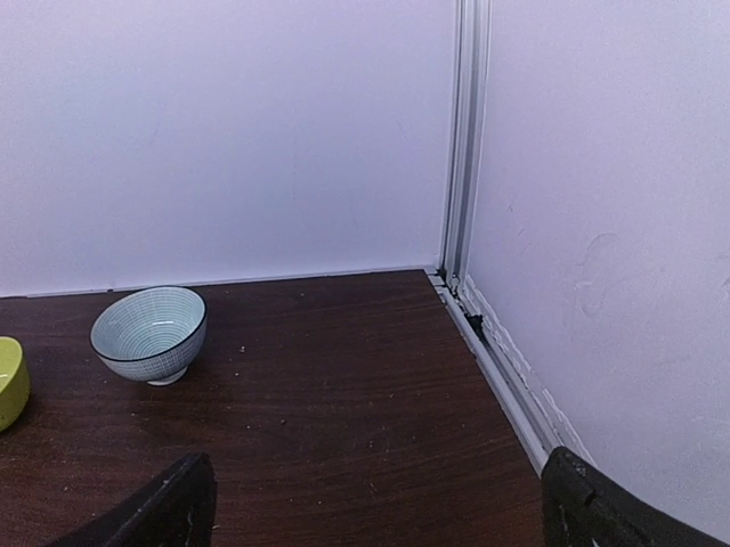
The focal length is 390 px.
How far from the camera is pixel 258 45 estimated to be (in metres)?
0.372

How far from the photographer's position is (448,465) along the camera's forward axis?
0.821 ft

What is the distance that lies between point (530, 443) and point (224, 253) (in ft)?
1.358

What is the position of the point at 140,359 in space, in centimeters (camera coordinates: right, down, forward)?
(-17.3, 6.7, 25.2)

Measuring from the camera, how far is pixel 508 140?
0.380m

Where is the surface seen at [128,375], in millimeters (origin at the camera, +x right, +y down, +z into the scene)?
(-195, 84, 262)

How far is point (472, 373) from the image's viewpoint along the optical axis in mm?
337

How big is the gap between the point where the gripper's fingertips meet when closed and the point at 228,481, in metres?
0.196

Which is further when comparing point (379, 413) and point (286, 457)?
point (379, 413)

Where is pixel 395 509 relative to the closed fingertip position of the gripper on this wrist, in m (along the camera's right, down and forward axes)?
(0.014, 0.102, 0.128)

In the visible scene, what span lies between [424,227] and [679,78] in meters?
0.376

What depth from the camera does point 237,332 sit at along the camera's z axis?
15.12 inches

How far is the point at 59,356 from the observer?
1.055 feet

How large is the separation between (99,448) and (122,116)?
365mm

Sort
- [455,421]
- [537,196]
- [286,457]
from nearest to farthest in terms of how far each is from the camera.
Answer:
1. [286,457]
2. [455,421]
3. [537,196]

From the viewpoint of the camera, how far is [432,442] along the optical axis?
270 mm

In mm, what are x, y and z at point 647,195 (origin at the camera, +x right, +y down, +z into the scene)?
(180, -49, 205)

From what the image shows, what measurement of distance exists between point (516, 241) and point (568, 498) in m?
0.343

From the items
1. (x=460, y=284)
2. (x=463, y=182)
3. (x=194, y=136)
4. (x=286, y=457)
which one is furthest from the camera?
(x=460, y=284)

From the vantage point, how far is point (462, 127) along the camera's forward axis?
0.435 m

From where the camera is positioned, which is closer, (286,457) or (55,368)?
(286,457)

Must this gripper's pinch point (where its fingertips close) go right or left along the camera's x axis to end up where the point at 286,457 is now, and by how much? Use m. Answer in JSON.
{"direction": "left", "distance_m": 0.063}

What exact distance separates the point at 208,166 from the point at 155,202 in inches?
3.32

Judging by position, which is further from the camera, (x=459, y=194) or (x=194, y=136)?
(x=459, y=194)

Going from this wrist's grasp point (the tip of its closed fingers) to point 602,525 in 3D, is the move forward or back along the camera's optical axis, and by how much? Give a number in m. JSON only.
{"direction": "back", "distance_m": 0.034}

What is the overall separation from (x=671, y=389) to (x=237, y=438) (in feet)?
1.013

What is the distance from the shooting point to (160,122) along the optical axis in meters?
0.389
